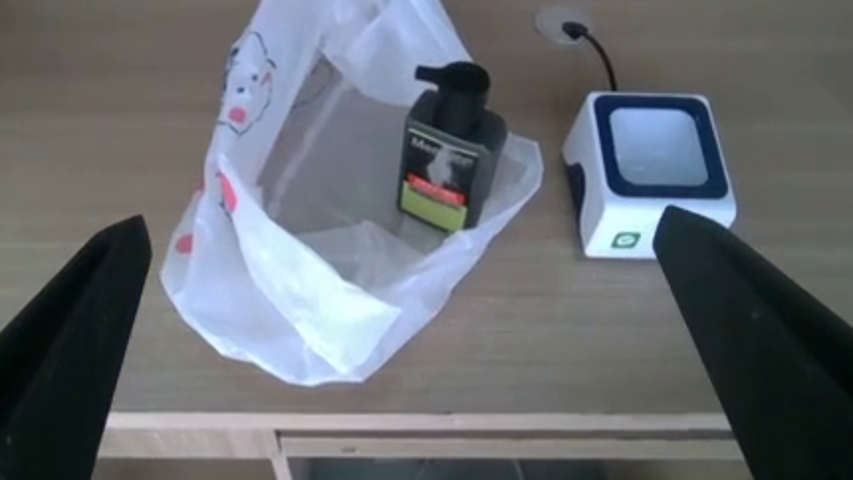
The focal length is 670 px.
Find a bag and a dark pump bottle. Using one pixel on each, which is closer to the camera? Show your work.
Bag: at (310, 278), depth ≈ 36.9 cm
Dark pump bottle: at (455, 131), depth ≈ 41.7 cm
Depths: 36.9 < 41.7
Answer: bag
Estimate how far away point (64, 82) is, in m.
0.589
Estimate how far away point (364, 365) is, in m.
0.406
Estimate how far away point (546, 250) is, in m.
0.493
